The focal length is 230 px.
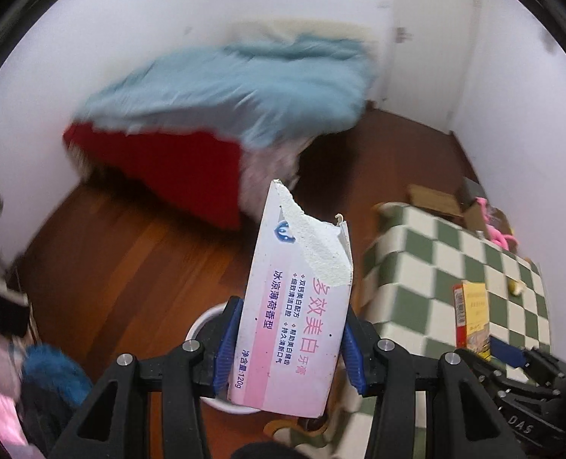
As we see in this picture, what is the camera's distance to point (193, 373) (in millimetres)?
61

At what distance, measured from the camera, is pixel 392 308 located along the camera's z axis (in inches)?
13.36

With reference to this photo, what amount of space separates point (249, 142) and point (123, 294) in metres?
0.789

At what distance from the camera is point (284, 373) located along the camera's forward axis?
0.082m

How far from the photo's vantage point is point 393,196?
3.936 ft

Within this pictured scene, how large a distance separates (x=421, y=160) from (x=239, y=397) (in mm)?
1921

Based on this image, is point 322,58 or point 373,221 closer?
point 373,221

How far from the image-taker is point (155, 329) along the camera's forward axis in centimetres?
70.1

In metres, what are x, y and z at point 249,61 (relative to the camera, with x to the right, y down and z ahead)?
(-0.230, -1.142, 1.260)

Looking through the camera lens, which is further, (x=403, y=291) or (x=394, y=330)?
(x=403, y=291)

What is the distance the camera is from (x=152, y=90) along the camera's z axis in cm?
67.9

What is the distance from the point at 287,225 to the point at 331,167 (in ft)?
4.308

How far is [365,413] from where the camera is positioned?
0.759 ft

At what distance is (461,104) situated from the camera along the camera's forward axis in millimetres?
1669

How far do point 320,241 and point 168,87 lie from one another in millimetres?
941

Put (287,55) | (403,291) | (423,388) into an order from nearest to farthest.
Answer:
(423,388), (403,291), (287,55)

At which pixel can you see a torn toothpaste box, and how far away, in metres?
(293, 317), 0.091 metres

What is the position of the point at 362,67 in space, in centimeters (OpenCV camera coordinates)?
(61.2, -129.2, 143.1)
